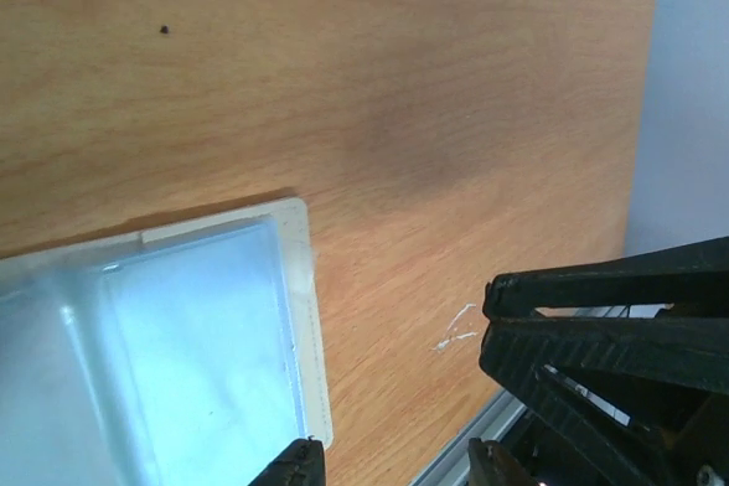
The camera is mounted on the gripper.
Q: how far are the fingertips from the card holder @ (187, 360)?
I'd put it at 8.3 cm.

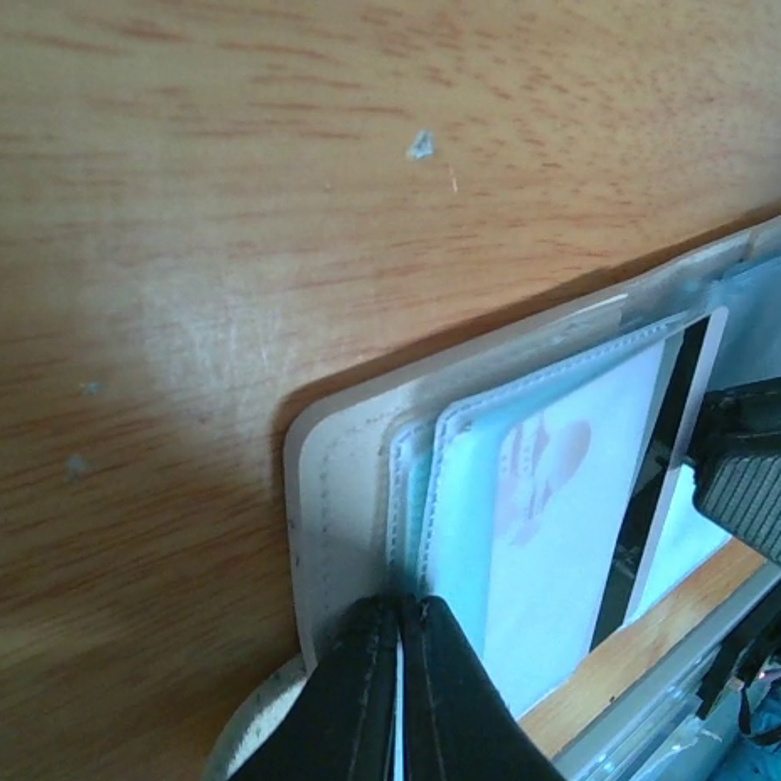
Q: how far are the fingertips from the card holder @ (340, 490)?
I'd put it at 3.0 cm.

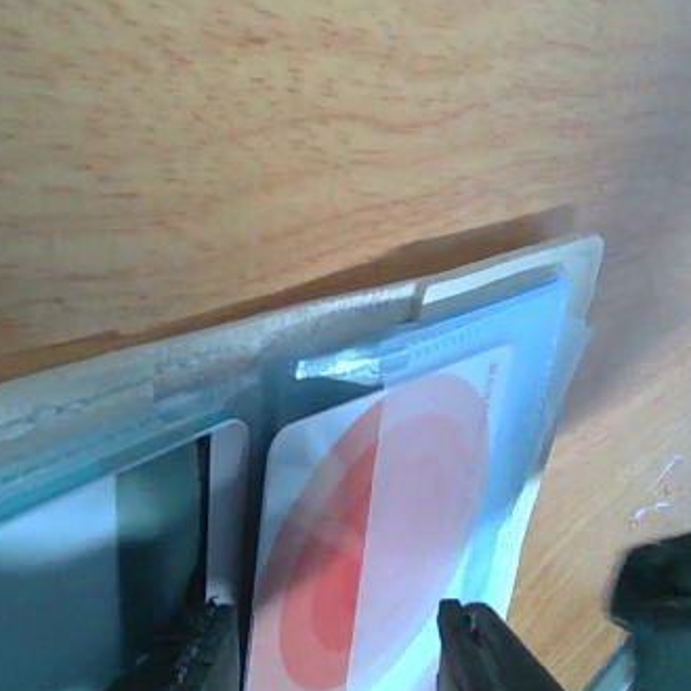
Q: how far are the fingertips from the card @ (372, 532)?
I'd put it at 2.0 cm.

